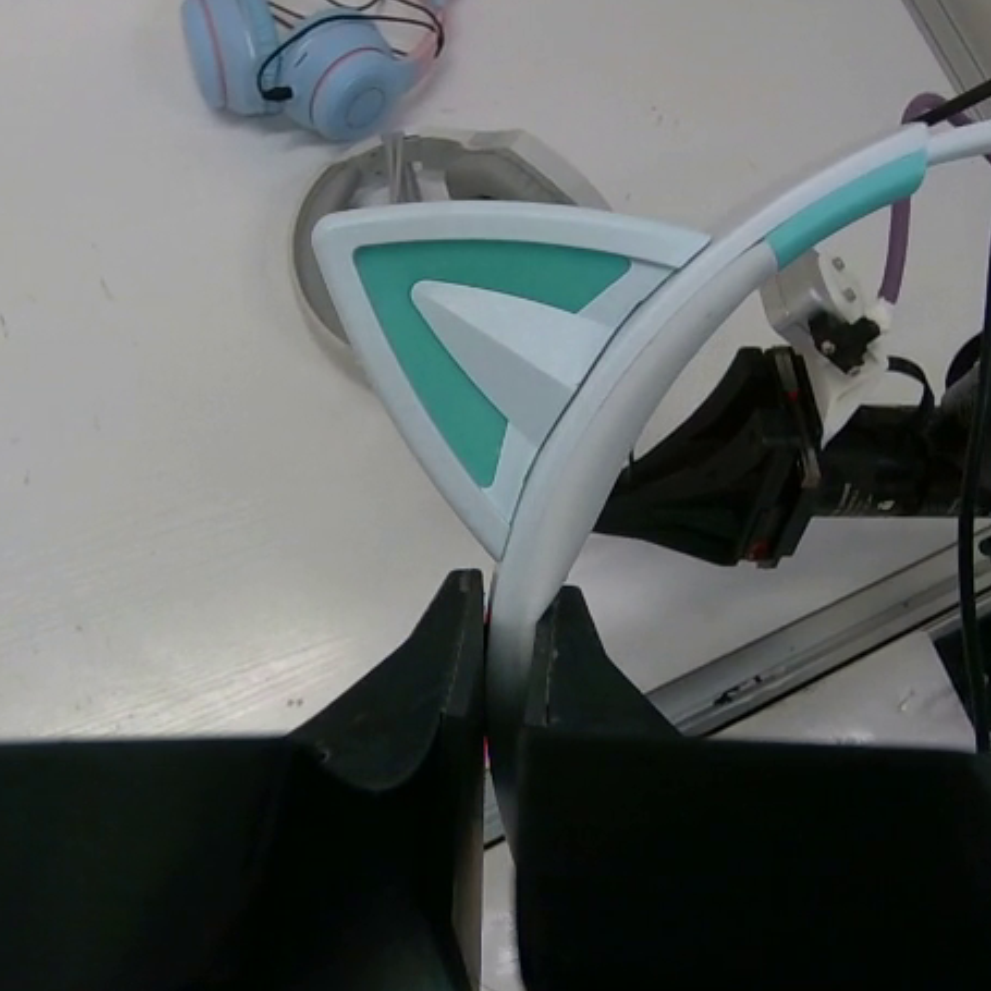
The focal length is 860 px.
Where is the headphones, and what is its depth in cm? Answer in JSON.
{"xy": [332, 72], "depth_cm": 55.0}
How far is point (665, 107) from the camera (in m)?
0.688
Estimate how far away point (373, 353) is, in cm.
11.6
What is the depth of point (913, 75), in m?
0.759
